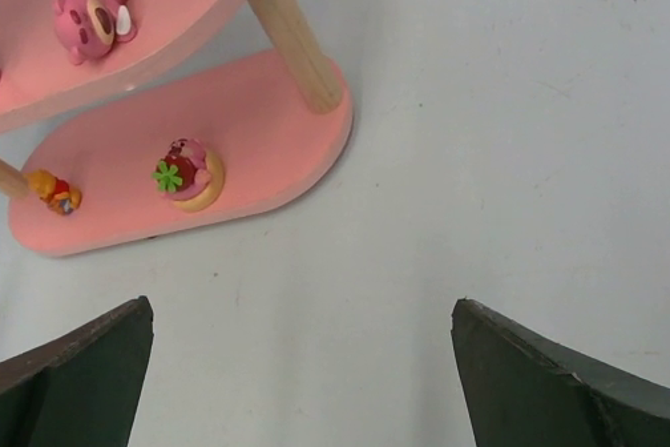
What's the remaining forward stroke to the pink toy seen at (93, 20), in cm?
Roughly 19.8 cm.
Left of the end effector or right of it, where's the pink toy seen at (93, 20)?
Left.
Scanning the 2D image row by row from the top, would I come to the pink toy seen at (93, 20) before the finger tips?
Yes.
